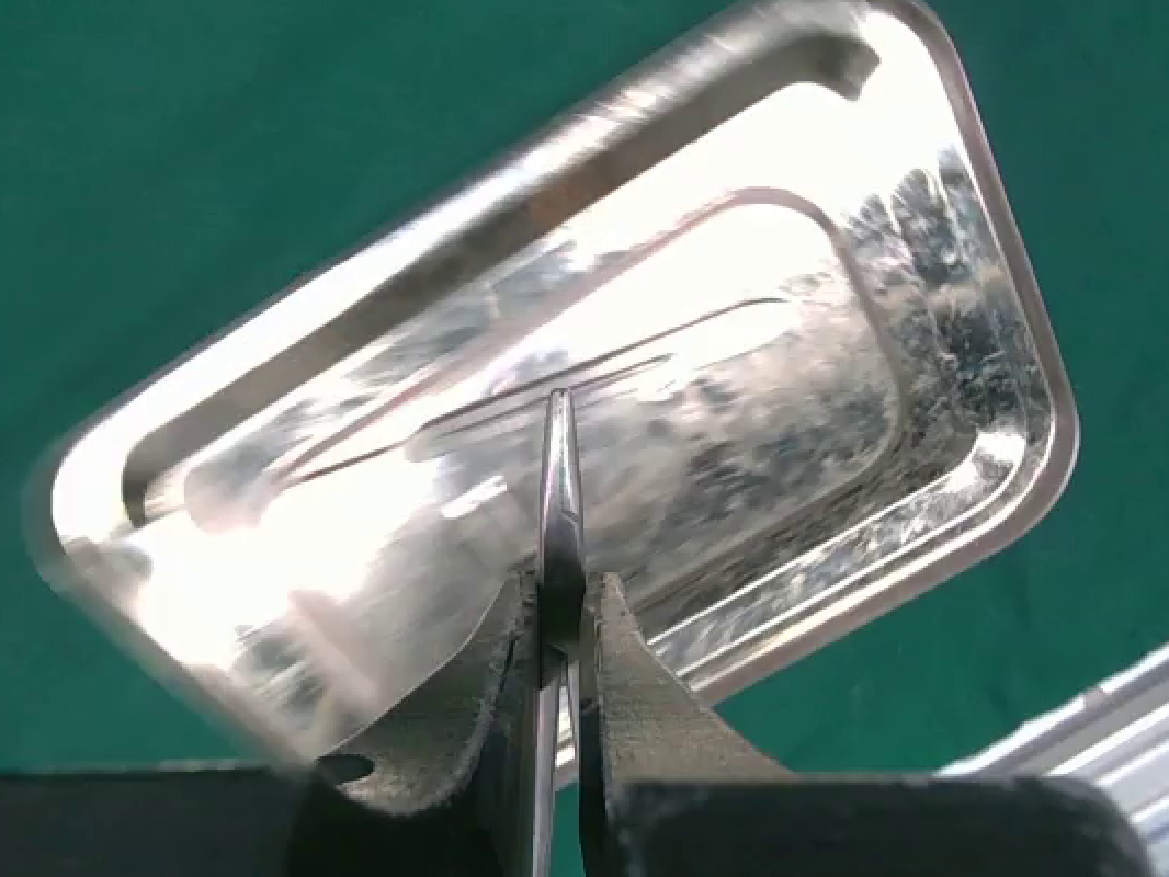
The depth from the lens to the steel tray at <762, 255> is 21.3 cm.
